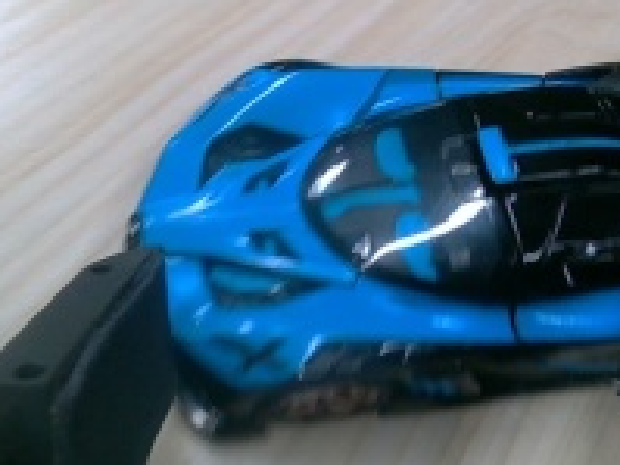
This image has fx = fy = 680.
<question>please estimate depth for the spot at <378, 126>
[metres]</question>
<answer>0.124m</answer>
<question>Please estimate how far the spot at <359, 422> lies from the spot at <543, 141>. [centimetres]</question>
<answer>6.1cm</answer>
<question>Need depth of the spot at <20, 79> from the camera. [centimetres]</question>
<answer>15.7cm</answer>
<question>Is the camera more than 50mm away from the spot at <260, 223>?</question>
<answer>yep</answer>
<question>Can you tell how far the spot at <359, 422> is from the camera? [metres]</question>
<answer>0.124m</answer>
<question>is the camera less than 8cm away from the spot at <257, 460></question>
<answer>nope</answer>
